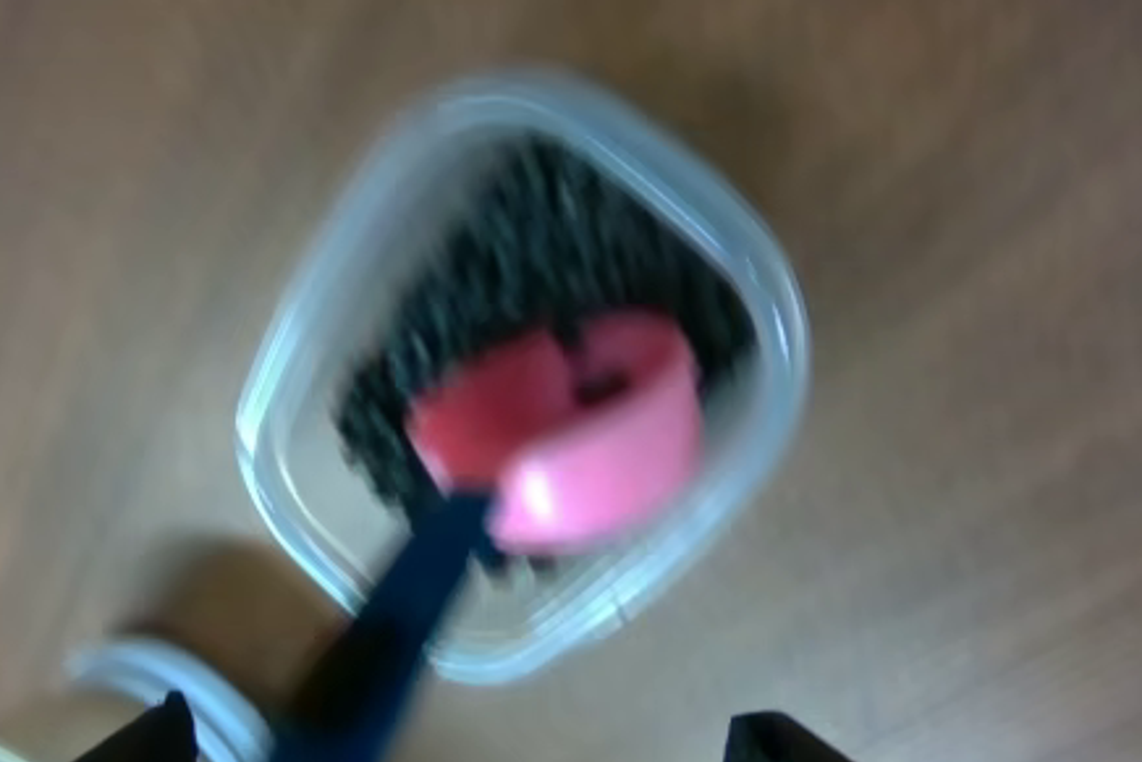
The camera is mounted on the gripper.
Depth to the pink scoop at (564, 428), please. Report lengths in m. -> The pink scoop at (564, 428) sits about 0.213 m away.
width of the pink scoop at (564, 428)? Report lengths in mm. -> Close to 69 mm.
